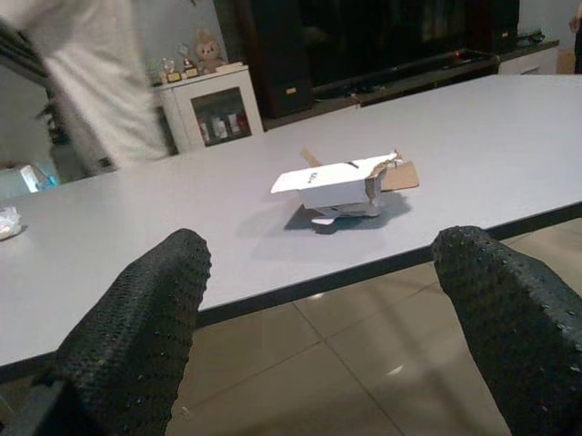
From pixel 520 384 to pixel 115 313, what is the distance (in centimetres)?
7.3

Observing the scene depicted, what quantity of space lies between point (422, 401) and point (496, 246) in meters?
0.953

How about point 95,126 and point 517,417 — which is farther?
point 95,126

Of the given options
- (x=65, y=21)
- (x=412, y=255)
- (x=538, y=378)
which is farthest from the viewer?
(x=65, y=21)

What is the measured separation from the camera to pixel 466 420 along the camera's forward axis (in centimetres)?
82.0

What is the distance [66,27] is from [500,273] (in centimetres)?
115.8

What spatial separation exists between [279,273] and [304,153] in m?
0.184

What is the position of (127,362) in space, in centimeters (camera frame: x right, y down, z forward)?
(-2.7, 2.4, 6.0)

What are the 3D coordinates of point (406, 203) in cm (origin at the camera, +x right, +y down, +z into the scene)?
(11.4, -1.3, 37.5)

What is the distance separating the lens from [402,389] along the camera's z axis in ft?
3.049

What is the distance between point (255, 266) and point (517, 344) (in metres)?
0.273

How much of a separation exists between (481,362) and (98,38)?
3.838 feet

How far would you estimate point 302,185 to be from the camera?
34.9cm

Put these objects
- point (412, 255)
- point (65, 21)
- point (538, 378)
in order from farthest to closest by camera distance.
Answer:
point (65, 21), point (412, 255), point (538, 378)

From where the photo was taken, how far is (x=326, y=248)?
33.0 cm

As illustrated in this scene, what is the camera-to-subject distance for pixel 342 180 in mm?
333

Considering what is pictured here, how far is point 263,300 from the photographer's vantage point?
29.1cm

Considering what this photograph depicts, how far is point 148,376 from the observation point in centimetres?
6.5

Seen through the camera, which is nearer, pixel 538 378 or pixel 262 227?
pixel 538 378

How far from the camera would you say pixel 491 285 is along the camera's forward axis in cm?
7.8

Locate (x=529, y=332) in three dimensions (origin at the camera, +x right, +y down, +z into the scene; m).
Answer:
(0.042, 0.021, 0.065)

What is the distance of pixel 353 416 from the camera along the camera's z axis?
88.8 centimetres
